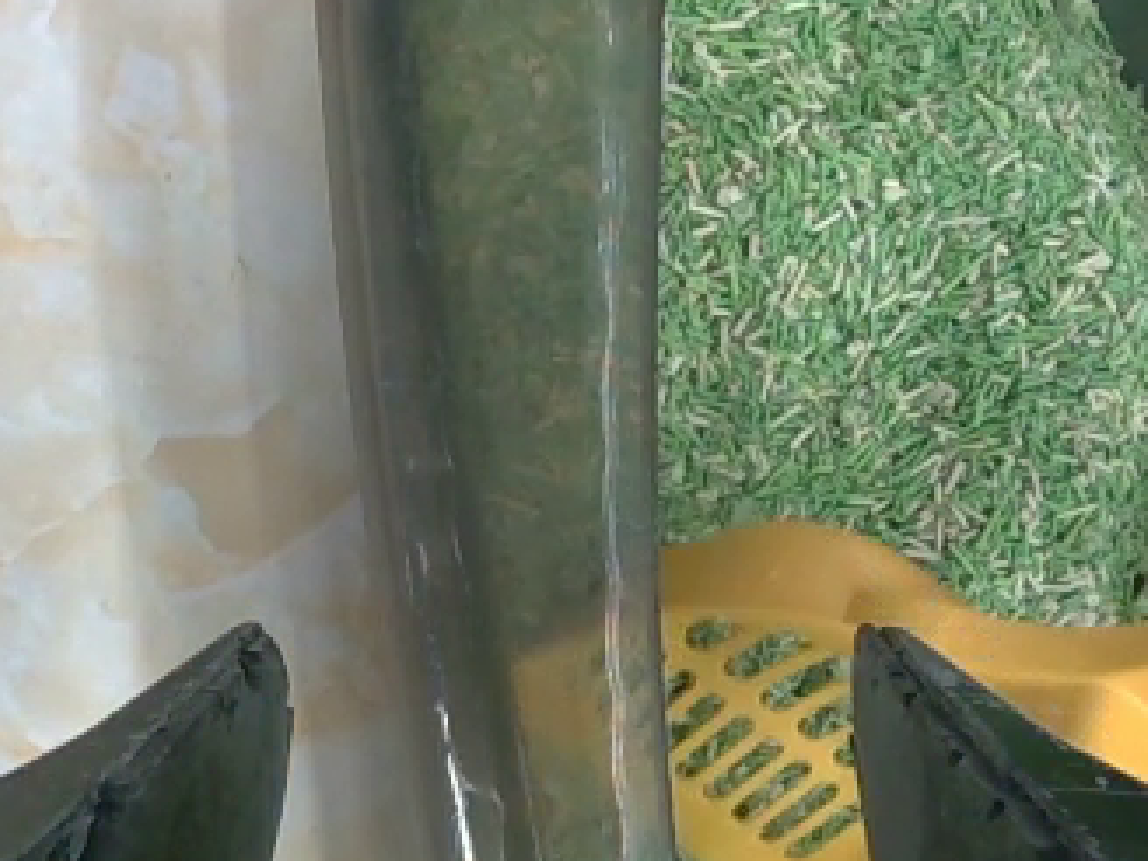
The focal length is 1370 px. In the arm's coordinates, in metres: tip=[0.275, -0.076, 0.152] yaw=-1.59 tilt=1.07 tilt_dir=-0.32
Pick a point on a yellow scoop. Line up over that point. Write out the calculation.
Yellow scoop: at (768, 607)
Where the gripper would land: (256, 662)
Offset right in the image ≈ 0.060 m
Offset up in the image ≈ 0.009 m
Image right, in the arm's axes = (cos(yaw), sin(yaw)) = (cos(-1.59), sin(-1.59)) = (-0.019, -1.000)
Image up, in the arm's axes = (-sin(yaw), cos(yaw)) = (1.000, -0.019)
Move = offset right · image right + offset up · image up = 0.060 · (-0.019, -1.000) + 0.009 · (1.000, -0.019) = (0.008, -0.060) m
New position = tip + move = (0.275, -0.076) + (0.008, -0.060) = (0.283, -0.136) m
Length of the move = √(0.008² + (-0.060)²) = 0.061 m
Lined up to begin with (within 0.02 m)? 0.061 ≥ 0.02, so no
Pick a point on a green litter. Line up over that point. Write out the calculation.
Green litter: at (946, 278)
Where the gripper would land: (256, 662)
Offset right in the image ≈ 0.150 m
Offset up in the image ≈ 0.088 m
Image right, in the arm's axes = (cos(yaw), sin(yaw)) = (cos(-1.59), sin(-1.59)) = (-0.019, -1.000)
Image up, in the arm's axes = (-sin(yaw), cos(yaw)) = (1.000, -0.019)
Move = offset right · image right + offset up · image up = 0.150 · (-0.019, -1.000) + 0.088 · (1.000, -0.019) = (0.085, -0.152) m
New position = tip + move = (0.275, -0.076) + (0.085, -0.152) = (0.360, -0.228) m
Length of the move = √(0.085² + (-0.152)²) = 0.174 m
Lined up to begin with (within 0.02 m)? 0.174 ≥ 0.02, so no
